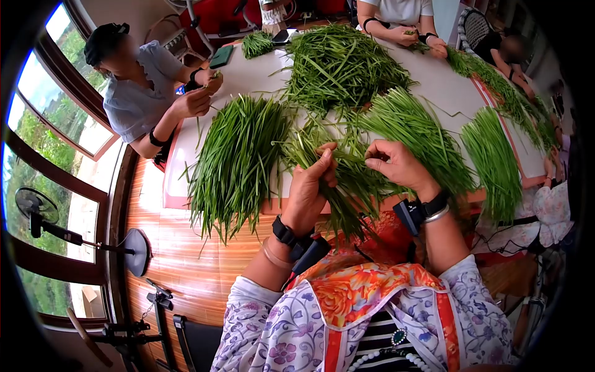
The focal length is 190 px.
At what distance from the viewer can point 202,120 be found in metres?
0.52

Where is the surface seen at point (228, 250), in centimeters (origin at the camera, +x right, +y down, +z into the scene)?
(-42.2, 46.7, 109.4)

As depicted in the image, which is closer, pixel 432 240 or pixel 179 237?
pixel 432 240

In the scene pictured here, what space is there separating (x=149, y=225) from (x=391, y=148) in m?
1.79

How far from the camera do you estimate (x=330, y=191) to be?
33.9 centimetres

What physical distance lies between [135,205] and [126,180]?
0.37 m

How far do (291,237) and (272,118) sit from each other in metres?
0.29

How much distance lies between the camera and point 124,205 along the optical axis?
53.09 inches

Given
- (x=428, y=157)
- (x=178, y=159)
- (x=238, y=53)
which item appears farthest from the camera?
(x=238, y=53)

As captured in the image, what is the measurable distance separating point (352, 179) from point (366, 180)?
0.03 meters

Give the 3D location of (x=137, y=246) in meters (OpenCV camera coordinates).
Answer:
(-1.392, 0.610, 1.154)

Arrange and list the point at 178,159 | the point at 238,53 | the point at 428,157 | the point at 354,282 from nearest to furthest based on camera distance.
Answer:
the point at 354,282, the point at 428,157, the point at 178,159, the point at 238,53

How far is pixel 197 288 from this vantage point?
1.01m

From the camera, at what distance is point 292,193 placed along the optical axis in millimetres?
313

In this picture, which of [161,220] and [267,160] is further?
[161,220]

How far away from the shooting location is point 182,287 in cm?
101.6

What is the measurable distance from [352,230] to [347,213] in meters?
0.05

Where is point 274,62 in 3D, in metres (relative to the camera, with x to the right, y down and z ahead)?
(-0.076, -0.421, 0.601)

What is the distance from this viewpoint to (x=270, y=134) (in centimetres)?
43.6

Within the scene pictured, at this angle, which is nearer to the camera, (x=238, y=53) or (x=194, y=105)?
(x=194, y=105)

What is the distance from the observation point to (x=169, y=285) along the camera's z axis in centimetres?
103.1

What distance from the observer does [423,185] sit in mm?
260

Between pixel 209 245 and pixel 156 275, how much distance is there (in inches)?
25.23
